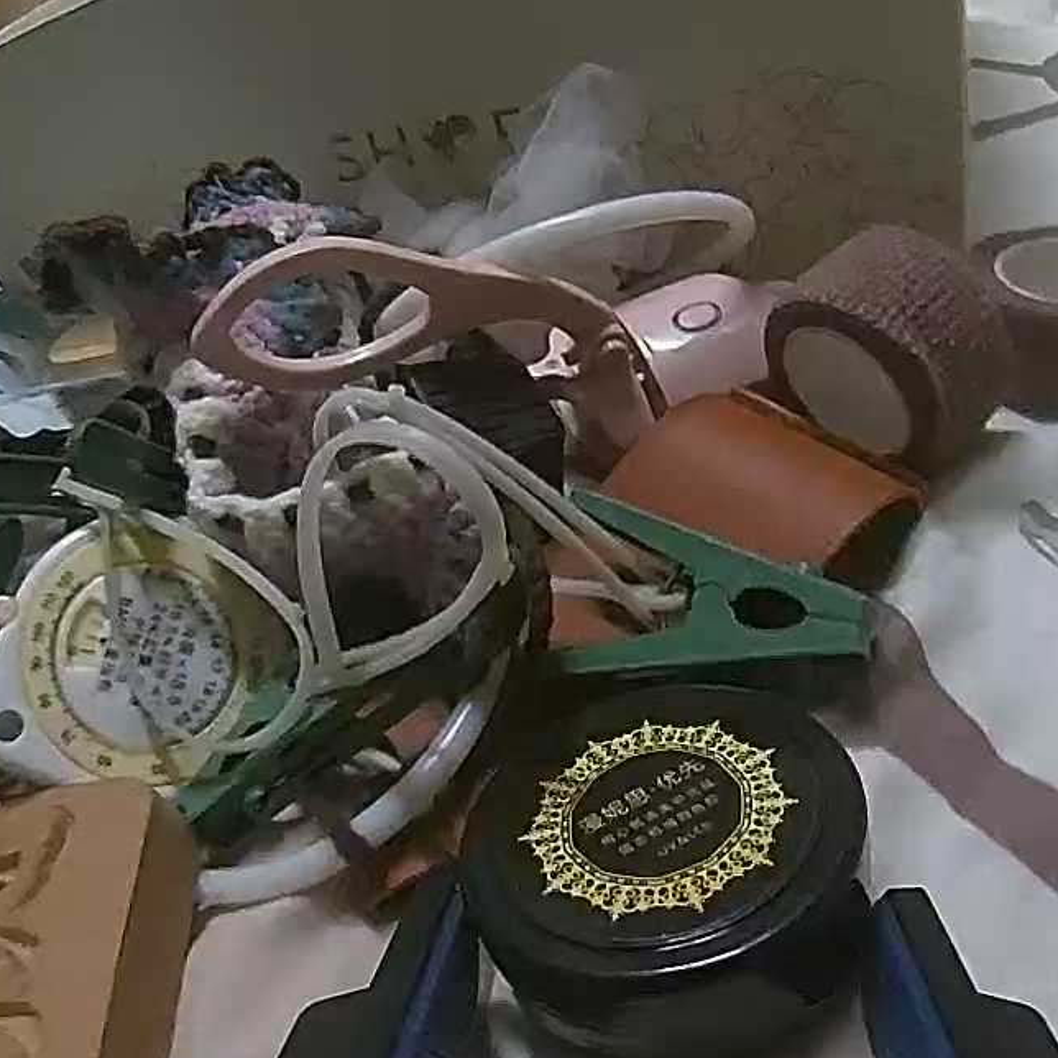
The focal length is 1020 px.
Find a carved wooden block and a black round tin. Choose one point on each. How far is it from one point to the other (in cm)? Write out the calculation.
Carved wooden block: pixel (4, 988), depth ≈ 11.6 cm
Black round tin: pixel (661, 861), depth ≈ 11.0 cm
Difference across the image ≈ 9.7 cm
Depth difference = 11.6 - 11.0 = 0.6 cm
Total distance = √(difference across the image² + depth difference²) = √(9.7² + 0.6²) = 9.7 cm
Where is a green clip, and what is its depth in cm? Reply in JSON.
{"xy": [751, 610], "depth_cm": 14.9}
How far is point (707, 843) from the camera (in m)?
0.11
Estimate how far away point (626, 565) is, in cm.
14.9
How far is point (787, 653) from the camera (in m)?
0.14
